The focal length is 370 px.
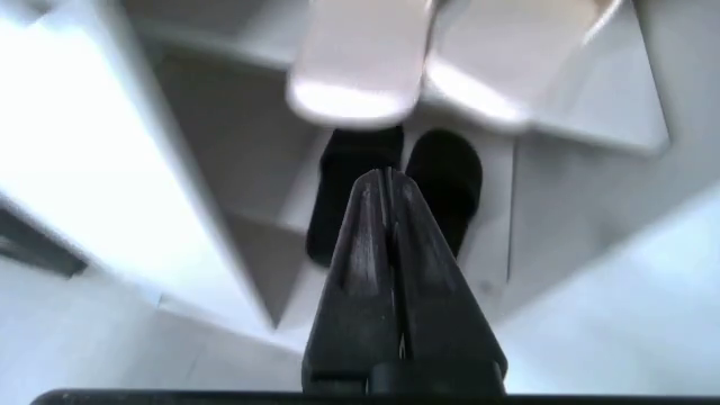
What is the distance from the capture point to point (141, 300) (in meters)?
0.708

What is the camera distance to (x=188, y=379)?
63.2 cm

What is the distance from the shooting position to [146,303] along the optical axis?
70.3 centimetres

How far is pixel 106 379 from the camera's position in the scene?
0.634 meters
